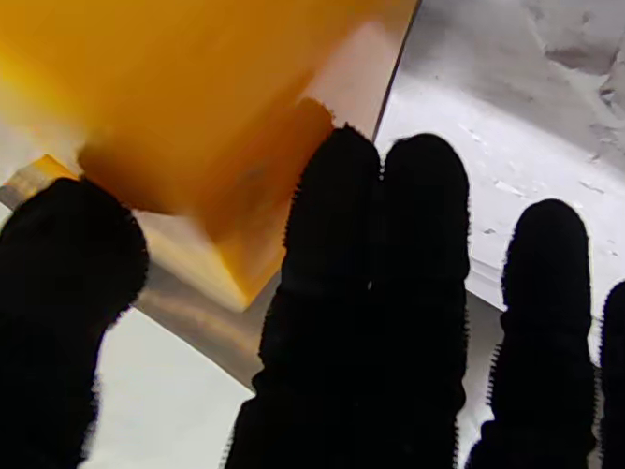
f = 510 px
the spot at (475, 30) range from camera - 13.2 centimeters
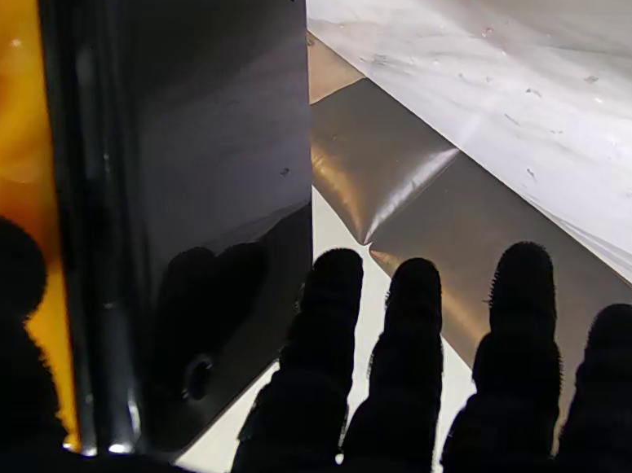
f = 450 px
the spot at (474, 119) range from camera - 39.6 centimeters
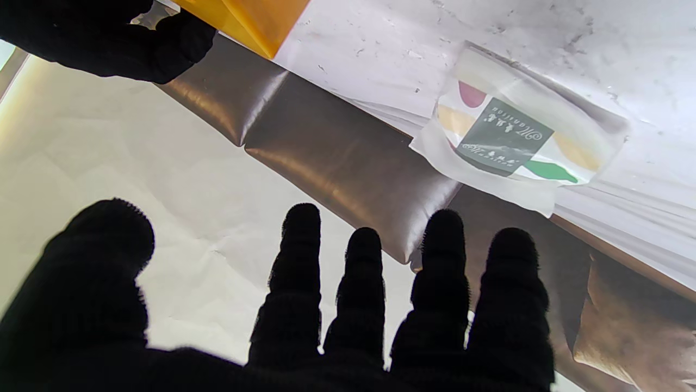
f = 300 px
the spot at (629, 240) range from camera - 36.1 centimeters
